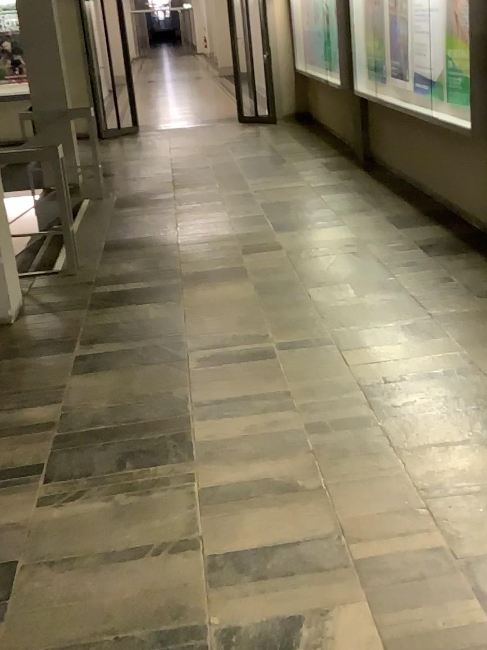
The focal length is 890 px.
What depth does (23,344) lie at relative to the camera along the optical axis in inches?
194

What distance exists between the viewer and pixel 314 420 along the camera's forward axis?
372 centimetres

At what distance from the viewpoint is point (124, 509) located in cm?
321

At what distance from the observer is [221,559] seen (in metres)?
2.86

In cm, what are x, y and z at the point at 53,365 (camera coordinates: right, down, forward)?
(-96, 20, 460)

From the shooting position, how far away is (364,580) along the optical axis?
2.67 meters

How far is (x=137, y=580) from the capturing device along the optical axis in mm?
2804

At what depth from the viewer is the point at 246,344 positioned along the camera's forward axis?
459 cm

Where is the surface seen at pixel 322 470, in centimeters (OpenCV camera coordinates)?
(29, 53, 332)

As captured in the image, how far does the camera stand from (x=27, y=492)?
3.39 m

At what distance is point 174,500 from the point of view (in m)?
3.23
